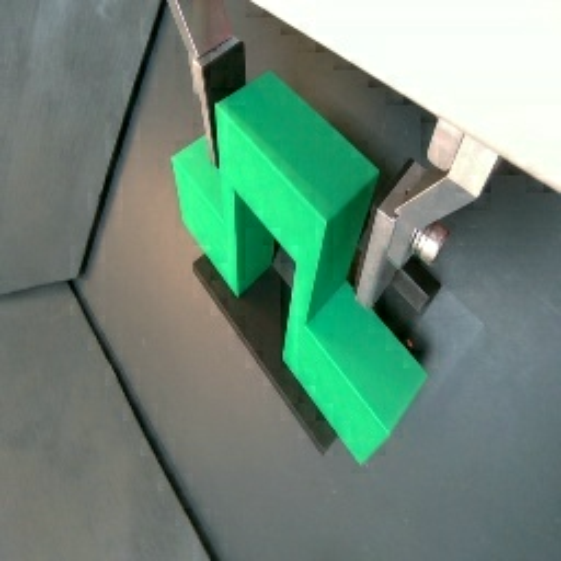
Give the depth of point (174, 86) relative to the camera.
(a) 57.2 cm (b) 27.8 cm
b
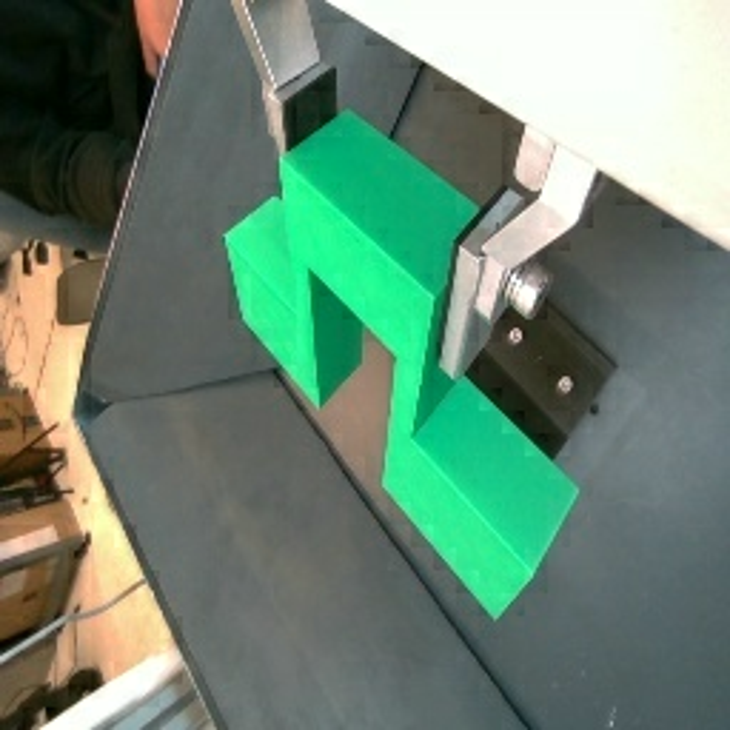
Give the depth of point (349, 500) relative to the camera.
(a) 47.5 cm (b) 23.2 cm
a
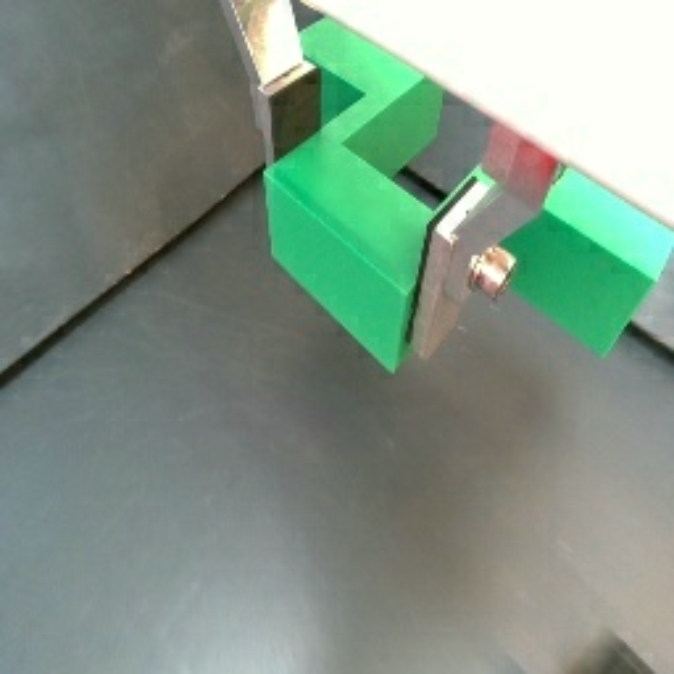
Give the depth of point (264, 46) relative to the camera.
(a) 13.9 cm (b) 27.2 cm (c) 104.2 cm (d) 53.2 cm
a
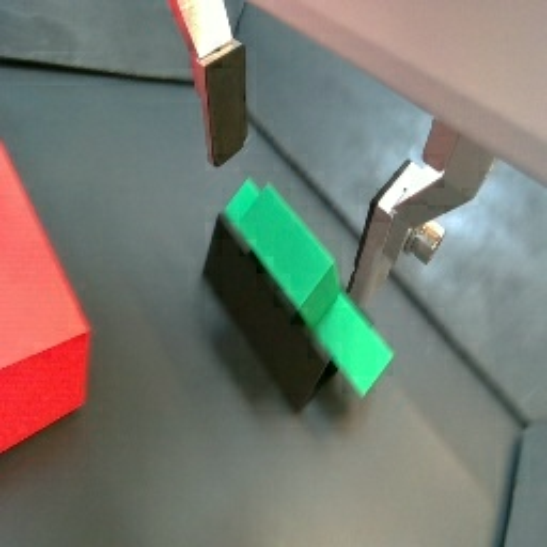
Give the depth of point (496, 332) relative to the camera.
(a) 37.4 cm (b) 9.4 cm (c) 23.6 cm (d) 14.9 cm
a
